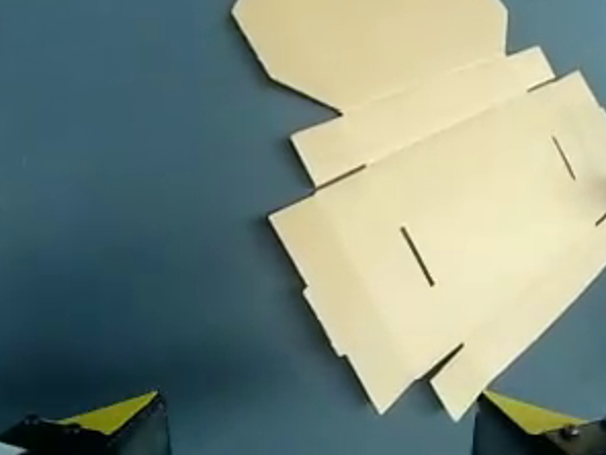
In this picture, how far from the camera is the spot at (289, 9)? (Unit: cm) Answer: About 30 cm from the camera.
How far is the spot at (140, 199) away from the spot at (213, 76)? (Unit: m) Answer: I get 0.10 m.
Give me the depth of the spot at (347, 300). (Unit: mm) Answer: 267 mm from the camera.
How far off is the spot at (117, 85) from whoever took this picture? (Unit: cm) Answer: 26 cm from the camera.
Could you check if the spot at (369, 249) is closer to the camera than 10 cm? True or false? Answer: false
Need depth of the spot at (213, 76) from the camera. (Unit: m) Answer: Looks like 0.27 m.
